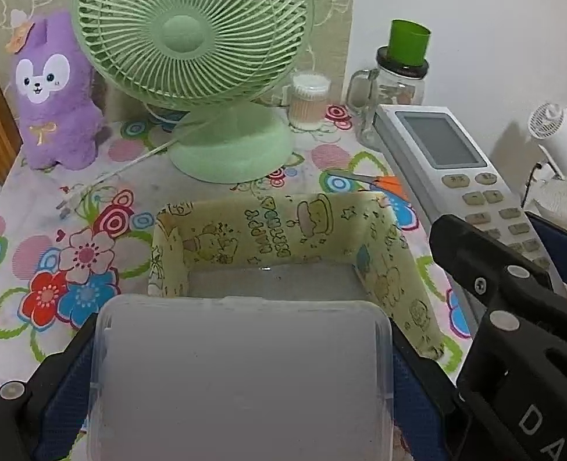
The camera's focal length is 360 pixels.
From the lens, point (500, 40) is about 20.6 in away.
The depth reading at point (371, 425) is 3.3 in.
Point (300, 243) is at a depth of 12.9 in.
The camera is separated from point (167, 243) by 10.6 in.
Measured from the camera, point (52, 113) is 14.5 in away.
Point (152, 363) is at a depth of 3.4 in.
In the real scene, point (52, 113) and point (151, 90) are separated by 7.3 in, point to point.
